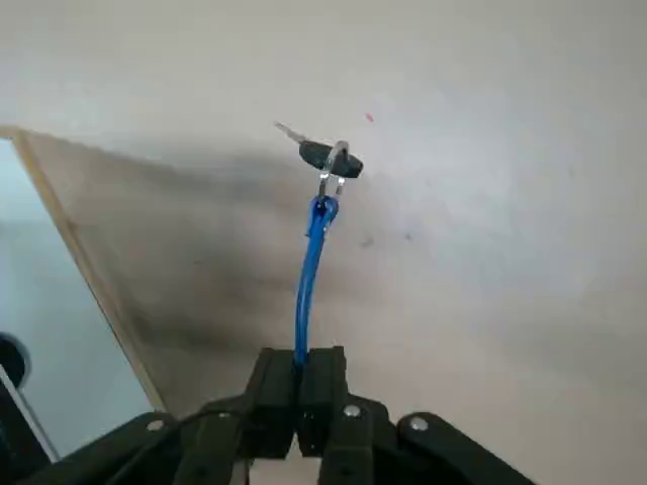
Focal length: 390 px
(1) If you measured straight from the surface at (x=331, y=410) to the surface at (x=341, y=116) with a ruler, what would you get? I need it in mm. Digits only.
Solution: 256
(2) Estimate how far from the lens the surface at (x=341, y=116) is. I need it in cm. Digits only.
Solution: 31.4
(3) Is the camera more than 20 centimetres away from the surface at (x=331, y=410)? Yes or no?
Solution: no
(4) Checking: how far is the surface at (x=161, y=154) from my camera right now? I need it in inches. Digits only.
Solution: 12.9
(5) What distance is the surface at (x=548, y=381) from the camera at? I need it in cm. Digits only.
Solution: 34.1
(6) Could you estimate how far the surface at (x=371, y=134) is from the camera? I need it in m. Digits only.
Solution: 0.315
